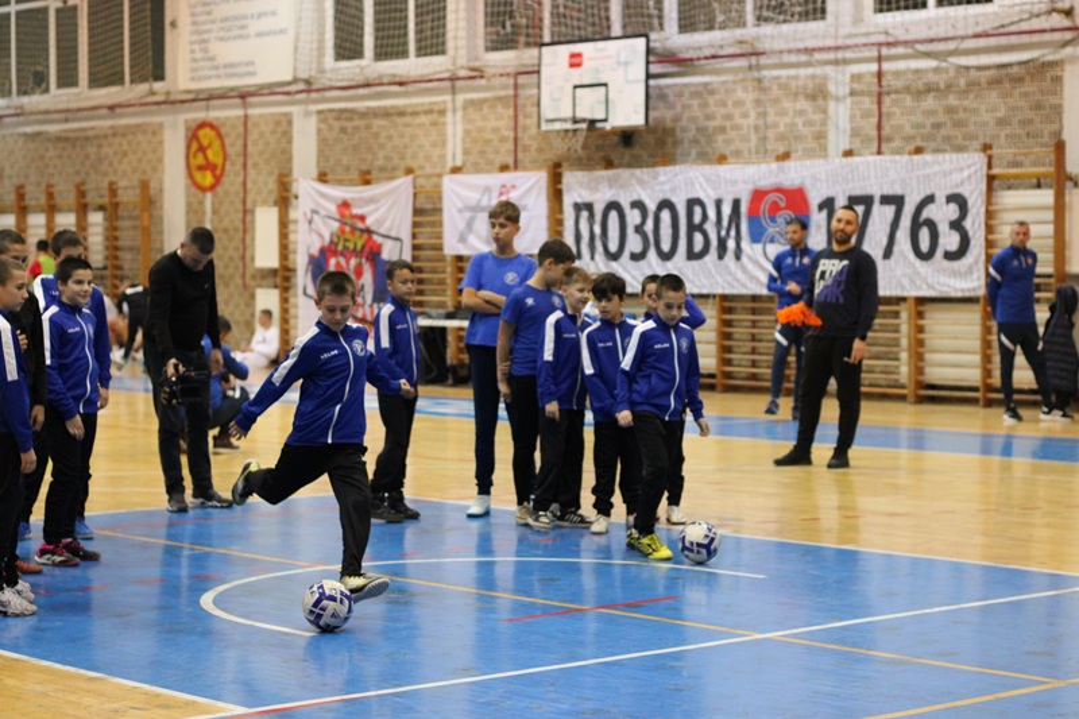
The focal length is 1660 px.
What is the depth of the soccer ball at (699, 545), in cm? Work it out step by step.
Endpoints: (699, 520), (699, 564)
True size ~ 23.0 cm
Size in the image = 564 - 520 = 44 px
Distance from the camera = focal length * true size / size in the image = 1660 * 23.0 / 44 = 867.7 cm
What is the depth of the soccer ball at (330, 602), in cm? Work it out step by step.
Endpoints: (327, 579), (327, 632)
True size ~ 22.4 cm
Size in the image = 632 - 579 = 53 px
Distance from the camera = focal length * true size / size in the image = 1660 * 22.4 / 53 = 701.6 cm
